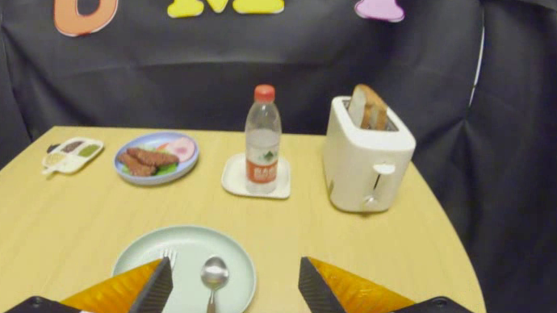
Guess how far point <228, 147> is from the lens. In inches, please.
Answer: 25.3
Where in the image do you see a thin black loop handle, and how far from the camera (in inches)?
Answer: Not in this picture.
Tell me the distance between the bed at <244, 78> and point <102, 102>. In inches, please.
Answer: Not visible.
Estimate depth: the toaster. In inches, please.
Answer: 15.4
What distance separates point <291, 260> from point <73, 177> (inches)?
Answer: 20.8
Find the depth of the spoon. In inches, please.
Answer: 11.0
